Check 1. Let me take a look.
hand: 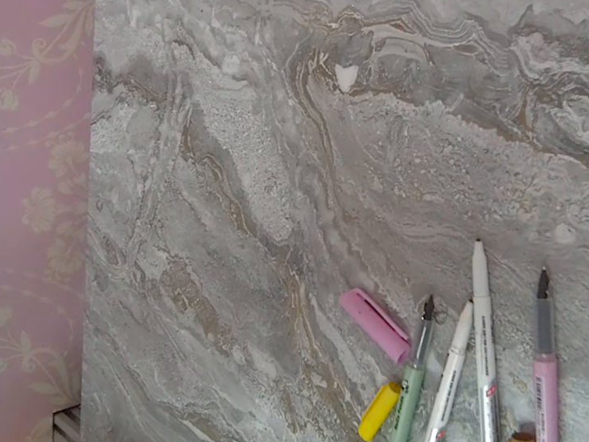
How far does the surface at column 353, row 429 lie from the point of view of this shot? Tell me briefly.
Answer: Its depth is about 38.0 cm.
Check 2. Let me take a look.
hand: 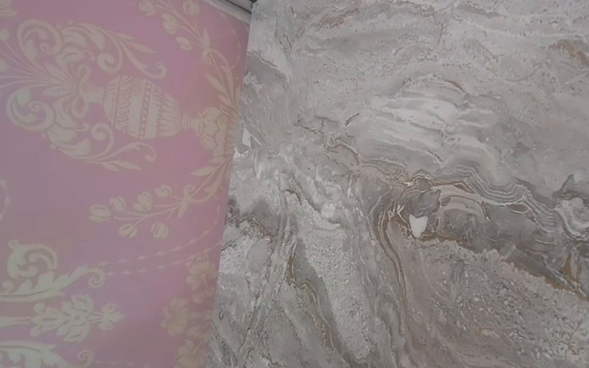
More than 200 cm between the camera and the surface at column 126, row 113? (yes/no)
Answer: no
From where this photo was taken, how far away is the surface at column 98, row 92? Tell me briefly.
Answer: It's 65.6 cm away.
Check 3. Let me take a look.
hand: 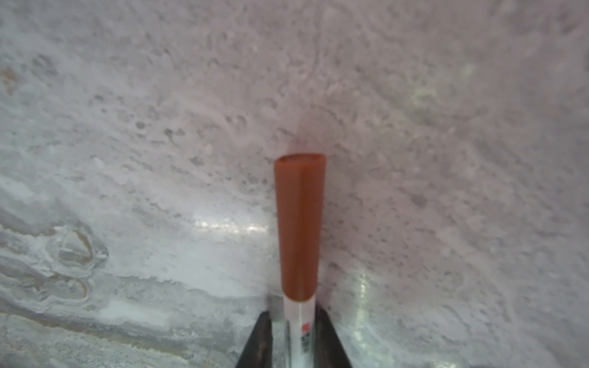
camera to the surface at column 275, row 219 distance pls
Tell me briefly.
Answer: Close to 7.8 cm.
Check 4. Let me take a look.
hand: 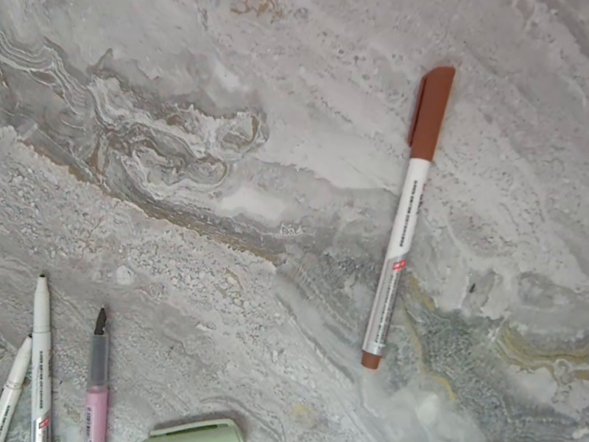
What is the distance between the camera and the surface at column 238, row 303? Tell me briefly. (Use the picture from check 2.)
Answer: Around 57.8 cm.
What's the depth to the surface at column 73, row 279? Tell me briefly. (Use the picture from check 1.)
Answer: It's roughly 73.5 cm from the lens.
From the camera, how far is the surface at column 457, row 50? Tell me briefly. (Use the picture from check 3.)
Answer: About 5.3 cm.
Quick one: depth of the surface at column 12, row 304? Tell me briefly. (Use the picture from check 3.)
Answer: Its depth is about 12.1 cm.
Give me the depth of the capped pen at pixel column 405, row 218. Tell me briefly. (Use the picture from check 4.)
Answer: About 25.3 cm.
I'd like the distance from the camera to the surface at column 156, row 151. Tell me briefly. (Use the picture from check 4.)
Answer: I'd say 27.1 cm.
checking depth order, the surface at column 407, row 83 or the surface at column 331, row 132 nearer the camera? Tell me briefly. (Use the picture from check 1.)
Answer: The closer one is the surface at column 407, row 83.
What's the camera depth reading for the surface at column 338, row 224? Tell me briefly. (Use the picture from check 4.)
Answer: Depth: 26.3 cm.
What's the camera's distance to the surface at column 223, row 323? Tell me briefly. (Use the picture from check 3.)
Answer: Around 10.5 cm.
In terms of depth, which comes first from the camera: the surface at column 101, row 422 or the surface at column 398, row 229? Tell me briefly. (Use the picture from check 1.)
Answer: The surface at column 398, row 229 is closest.
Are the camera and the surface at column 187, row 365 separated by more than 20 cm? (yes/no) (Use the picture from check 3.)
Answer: no
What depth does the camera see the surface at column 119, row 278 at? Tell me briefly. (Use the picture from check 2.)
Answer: It's about 65.5 cm away.
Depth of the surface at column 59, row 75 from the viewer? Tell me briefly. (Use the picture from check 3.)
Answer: It's roughly 6.7 cm from the lens.
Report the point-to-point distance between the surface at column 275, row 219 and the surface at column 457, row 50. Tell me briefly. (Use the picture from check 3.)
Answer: roughly 5.9 cm
